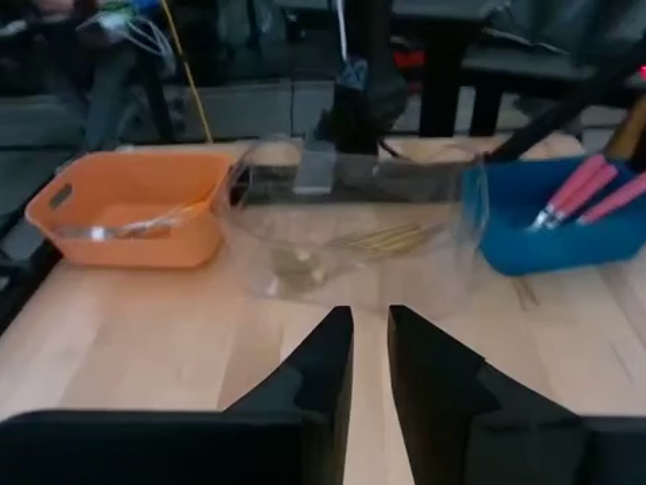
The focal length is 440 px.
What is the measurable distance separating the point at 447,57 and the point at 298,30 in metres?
0.385

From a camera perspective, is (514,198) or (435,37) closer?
(514,198)

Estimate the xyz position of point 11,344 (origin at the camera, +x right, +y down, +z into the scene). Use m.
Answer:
(-0.309, 0.101, 0.430)

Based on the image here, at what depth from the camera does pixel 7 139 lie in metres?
2.816

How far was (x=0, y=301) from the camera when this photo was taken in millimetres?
456

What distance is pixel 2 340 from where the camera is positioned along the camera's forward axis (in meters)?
0.433

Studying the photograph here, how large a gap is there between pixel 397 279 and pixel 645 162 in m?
0.356

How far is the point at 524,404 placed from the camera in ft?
0.197

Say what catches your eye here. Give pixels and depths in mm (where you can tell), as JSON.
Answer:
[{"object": "clear bin", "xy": [350, 236]}, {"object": "orange bin", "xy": [135, 214], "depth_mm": 586}, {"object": "blue bin", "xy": [565, 241], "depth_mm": 431}]

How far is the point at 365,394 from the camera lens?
36.5cm

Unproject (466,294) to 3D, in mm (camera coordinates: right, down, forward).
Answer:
(147, 53, 446)

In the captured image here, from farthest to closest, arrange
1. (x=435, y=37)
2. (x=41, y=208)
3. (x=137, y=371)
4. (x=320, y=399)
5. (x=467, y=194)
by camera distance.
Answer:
(x=435, y=37)
(x=41, y=208)
(x=467, y=194)
(x=137, y=371)
(x=320, y=399)

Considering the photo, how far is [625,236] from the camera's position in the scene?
0.435 m

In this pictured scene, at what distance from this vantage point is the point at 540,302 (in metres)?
0.431

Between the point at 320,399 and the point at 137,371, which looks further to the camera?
the point at 137,371

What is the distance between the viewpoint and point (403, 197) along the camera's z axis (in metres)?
0.570

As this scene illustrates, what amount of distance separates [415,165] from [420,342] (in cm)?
49.5

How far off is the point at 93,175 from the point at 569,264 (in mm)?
578
